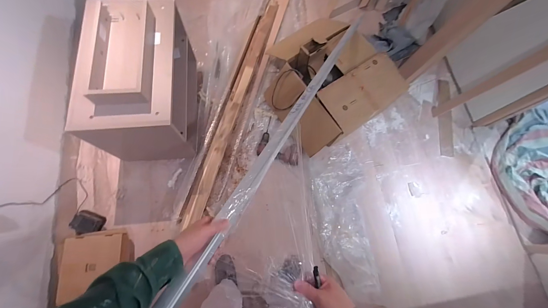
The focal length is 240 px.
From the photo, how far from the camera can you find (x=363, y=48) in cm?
131.9

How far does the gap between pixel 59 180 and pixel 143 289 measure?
1.242 metres

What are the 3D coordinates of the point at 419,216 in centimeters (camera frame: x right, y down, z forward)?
(79.8, 34.5, 133.5)

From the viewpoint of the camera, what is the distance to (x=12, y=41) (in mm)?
1123

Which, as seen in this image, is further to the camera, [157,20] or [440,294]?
[440,294]

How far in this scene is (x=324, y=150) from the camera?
4.518ft

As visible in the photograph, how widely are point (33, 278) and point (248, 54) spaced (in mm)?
1489

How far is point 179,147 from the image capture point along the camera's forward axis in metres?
1.331

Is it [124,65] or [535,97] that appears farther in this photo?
[535,97]

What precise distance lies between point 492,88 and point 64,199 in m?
2.250

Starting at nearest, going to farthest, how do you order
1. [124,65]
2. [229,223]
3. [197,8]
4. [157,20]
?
[229,223], [124,65], [157,20], [197,8]

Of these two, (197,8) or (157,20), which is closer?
(157,20)

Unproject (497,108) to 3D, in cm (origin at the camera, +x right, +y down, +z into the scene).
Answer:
(119.9, -24.5, 130.9)

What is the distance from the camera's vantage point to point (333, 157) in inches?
54.42

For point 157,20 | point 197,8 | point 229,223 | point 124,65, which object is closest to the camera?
point 229,223

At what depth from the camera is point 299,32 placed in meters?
1.437

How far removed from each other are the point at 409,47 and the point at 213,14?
120.7 centimetres

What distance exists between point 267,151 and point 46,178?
1.194 meters

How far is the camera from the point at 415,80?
1.473 meters

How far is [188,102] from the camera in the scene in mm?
1332

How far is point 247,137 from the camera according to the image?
1.393 meters

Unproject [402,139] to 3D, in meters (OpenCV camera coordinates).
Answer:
(0.756, -0.088, 1.429)

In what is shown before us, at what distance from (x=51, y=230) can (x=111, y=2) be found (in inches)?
42.50
